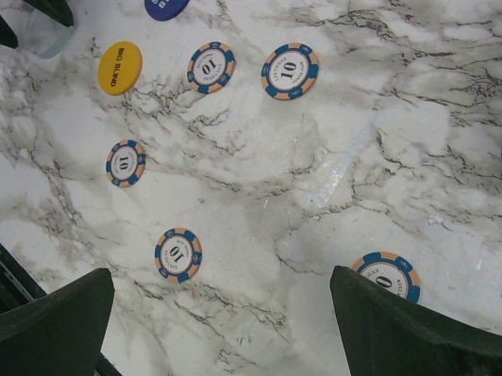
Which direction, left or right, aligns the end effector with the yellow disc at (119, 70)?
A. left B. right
A.
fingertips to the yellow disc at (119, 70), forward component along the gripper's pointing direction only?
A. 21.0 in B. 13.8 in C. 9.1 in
C.
